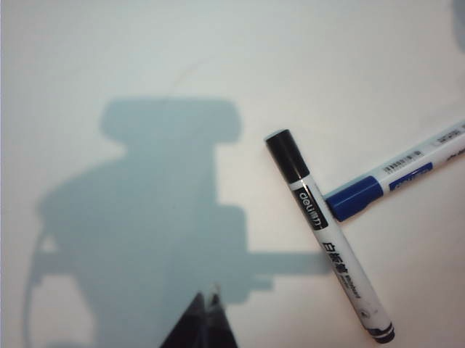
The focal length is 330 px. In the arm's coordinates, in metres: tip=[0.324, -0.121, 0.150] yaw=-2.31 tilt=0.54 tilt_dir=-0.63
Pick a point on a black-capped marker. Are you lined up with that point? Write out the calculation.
Black-capped marker: at (330, 237)
Where the gripper would land: (236, 238)
Offset right in the picture ≈ 0.056 m
Offset up in the picture ≈ 0.005 m
Picture right, in the arm's axes = (cos(yaw), sin(yaw)) = (cos(-2.31), sin(-2.31)) = (-0.674, -0.739)
Picture up, in the arm's axes = (-sin(yaw), cos(yaw)) = (0.739, -0.674)
Move = offset right × picture right + offset up × picture up = 0.056 × (-0.674, -0.739) + 0.005 × (0.739, -0.674) = (-0.034, -0.045) m
Target = tip + move = (0.324, -0.121) + (-0.034, -0.045) = (0.290, -0.166) m
Distance to move = √((-0.034)² + (-0.045)²) = 0.056 m
Lined up (within 0.02 m)? 0.056 ≥ 0.02, so no
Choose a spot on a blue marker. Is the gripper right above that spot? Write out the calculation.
Blue marker: at (395, 180)
Where the gripper would land: (236, 238)
Offset right in the picture ≈ 0.094 m
Offset up in the picture ≈ 0.040 m
Picture right, in the arm's axes = (cos(yaw), sin(yaw)) = (cos(-2.31), sin(-2.31)) = (-0.674, -0.739)
Picture up, in the arm's axes = (-sin(yaw), cos(yaw)) = (0.739, -0.674)
Move = offset right × picture right + offset up × picture up = 0.094 × (-0.674, -0.739) + 0.040 × (0.739, -0.674) = (-0.034, -0.096) m
Target = tip + move = (0.324, -0.121) + (-0.034, -0.096) = (0.290, -0.217) m
Distance to move = √((-0.034)² + (-0.096)²) = 0.102 m
Lined up (within 0.02 m)? 0.102 ≥ 0.02, so no
